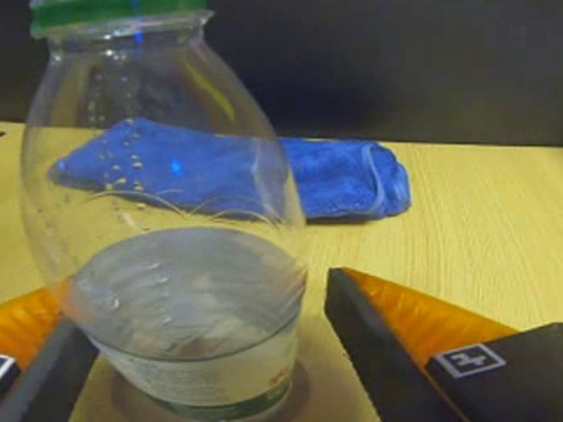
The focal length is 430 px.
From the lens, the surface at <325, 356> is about 212 mm away.
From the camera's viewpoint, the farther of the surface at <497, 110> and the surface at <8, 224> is the surface at <497, 110>.
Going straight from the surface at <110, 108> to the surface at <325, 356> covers 187 mm.
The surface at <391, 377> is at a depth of 107 mm.
